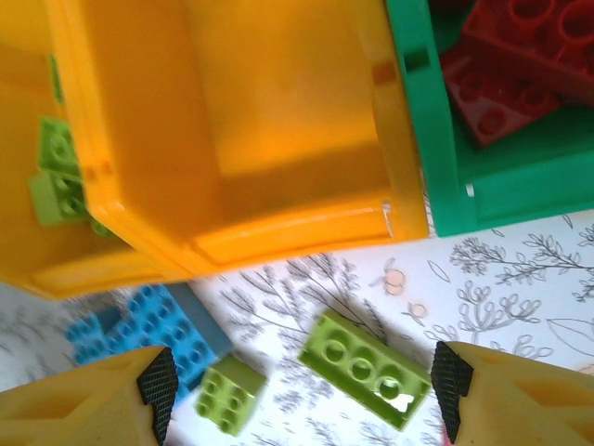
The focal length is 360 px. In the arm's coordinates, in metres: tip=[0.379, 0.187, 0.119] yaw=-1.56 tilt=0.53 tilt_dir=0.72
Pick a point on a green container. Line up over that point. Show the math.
Green container: at (445, 139)
Going straight down, the gripper lands at: (372, 280)
Gap right in the picture ≈ 0.035 m
Gap up in the picture ≈ 0.059 m
Picture right, in the arm's axes = (cos(yaw), sin(yaw)) = (cos(-1.56), sin(-1.56)) = (0.011, -1.000)
Picture up, in the arm's axes = (-sin(yaw), cos(yaw)) = (1.000, 0.011)
Move = gap right · picture right + gap up · picture up = 0.035 · (0.011, -1.000) + 0.059 · (1.000, 0.011) = (0.059, -0.034) m
Goal = tip + move = (0.379, 0.187) + (0.059, -0.034) = (0.438, 0.153) m
Distance to move = √(0.059² + (-0.034)²) = 0.068 m
Lined up before the move (within 0.02 m)? 0.068 ≥ 0.02, so no
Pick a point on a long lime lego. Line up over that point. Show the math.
Long lime lego: at (367, 369)
Going straight down, the gripper lands at: (372, 280)
Gap right in the picture ≈ -0.002 m
Gap up in the picture ≈ -0.046 m
Picture right, in the arm's axes = (cos(yaw), sin(yaw)) = (cos(-1.56), sin(-1.56)) = (0.011, -1.000)
Picture up, in the arm's axes = (-sin(yaw), cos(yaw)) = (1.000, 0.011)
Move = gap right · picture right + gap up · picture up = -0.002 · (0.011, -1.000) + (-0.046) · (1.000, 0.011) = (-0.046, 0.001) m
Goal = tip + move = (0.379, 0.187) + (-0.046, 0.001) = (0.333, 0.188) m
Distance to move = √((-0.046)² + 0.001²) = 0.046 m
Lined up before the move (within 0.02 m)? 0.046 ≥ 0.02, so no
